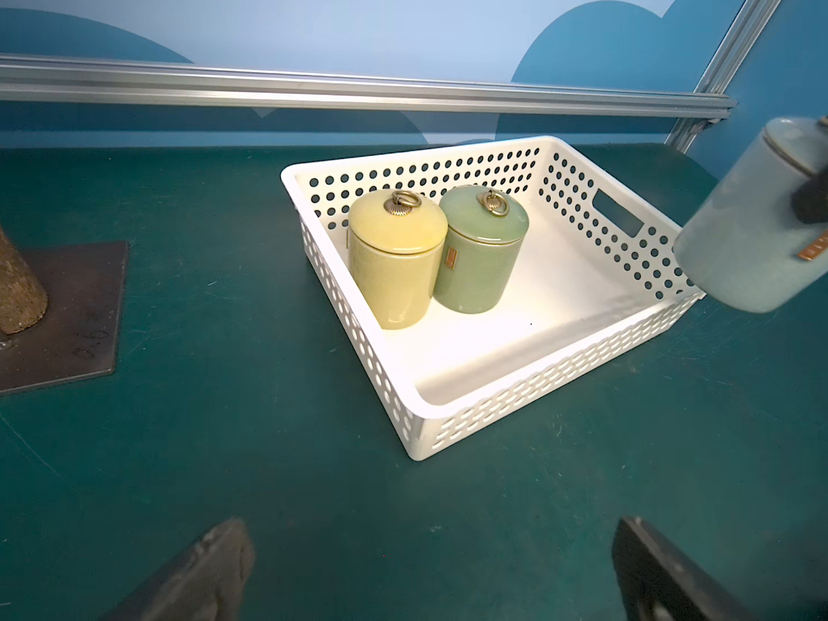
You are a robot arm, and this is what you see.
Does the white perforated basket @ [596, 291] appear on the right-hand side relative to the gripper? Yes.
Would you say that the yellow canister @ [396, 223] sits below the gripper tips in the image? No.
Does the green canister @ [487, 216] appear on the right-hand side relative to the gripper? Yes.
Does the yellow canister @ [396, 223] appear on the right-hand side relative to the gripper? No.
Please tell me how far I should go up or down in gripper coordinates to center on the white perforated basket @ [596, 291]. 0.082 m down.
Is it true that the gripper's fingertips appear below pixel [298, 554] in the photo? No.
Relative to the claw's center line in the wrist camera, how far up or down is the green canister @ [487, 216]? 0.011 m up.
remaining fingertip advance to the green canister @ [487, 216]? 0.242 m.
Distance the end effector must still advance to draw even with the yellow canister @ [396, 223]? 0.213 m.
